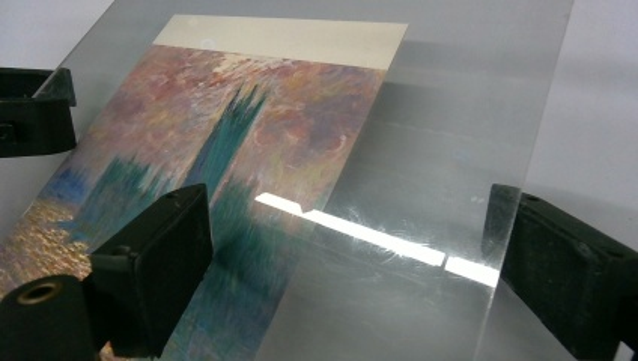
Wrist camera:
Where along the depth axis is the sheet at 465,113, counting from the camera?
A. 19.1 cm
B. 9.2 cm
B
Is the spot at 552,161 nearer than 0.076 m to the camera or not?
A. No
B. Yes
A
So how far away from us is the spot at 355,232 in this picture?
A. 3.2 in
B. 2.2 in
A
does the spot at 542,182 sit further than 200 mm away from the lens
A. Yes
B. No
B
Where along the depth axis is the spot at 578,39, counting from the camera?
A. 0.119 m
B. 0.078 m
A
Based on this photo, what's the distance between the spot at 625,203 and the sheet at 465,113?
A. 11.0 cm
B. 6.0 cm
B
